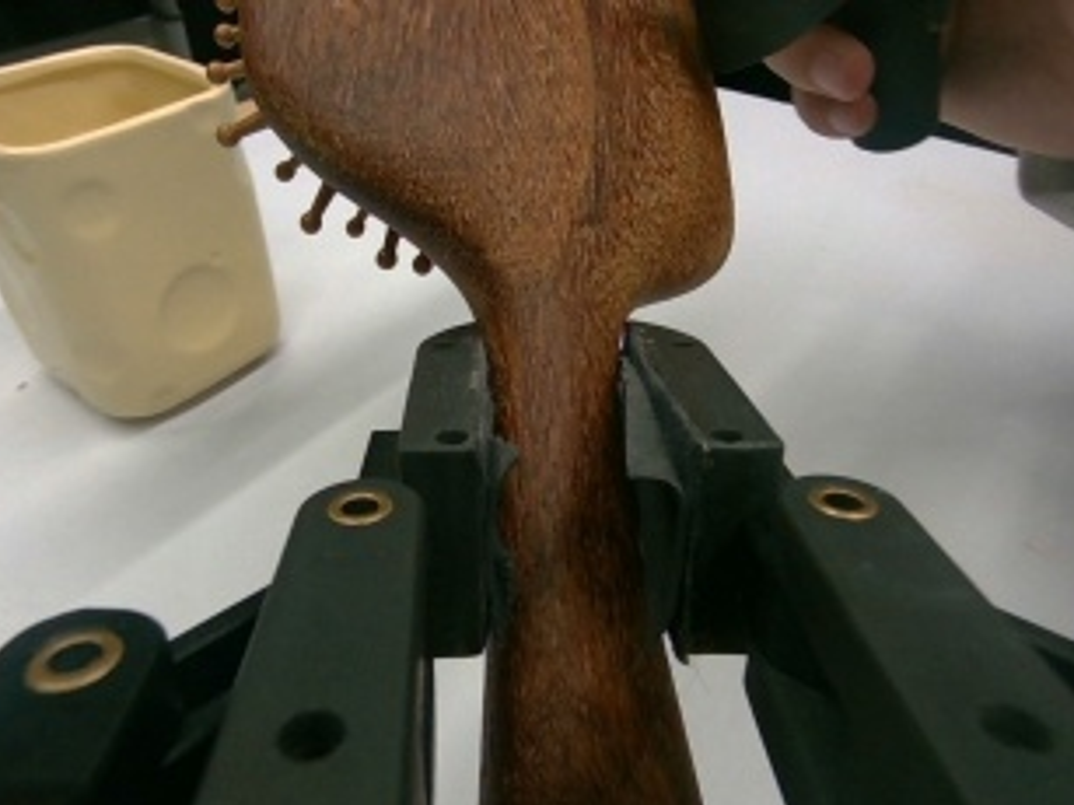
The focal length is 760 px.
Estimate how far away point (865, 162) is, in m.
0.49
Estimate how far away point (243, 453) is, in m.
0.28
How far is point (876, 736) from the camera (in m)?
0.05
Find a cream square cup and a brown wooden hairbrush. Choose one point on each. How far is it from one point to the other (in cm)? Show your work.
Cream square cup: at (103, 197), depth ≈ 23.0 cm
Brown wooden hairbrush: at (505, 120), depth ≈ 9.2 cm
Gap across the image ≈ 12.6 cm
Depth gap = 23.0 - 9.2 = 13.8 cm
Total distance = √(gap across the image² + depth gap²) = √(12.6² + 13.8²) = 18.7 cm
